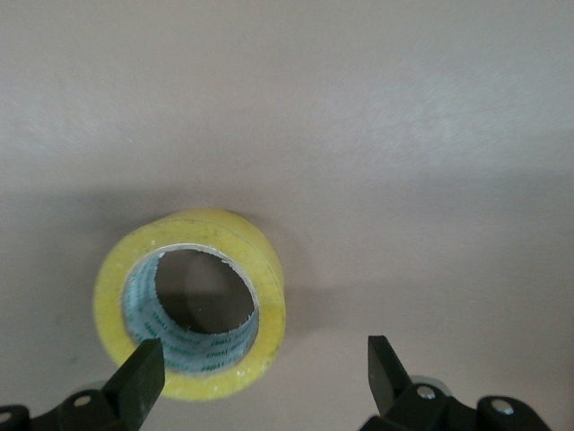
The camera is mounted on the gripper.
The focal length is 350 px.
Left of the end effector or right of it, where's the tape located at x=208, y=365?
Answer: Left
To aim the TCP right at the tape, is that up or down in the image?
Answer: Down
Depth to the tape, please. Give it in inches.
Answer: 8 in
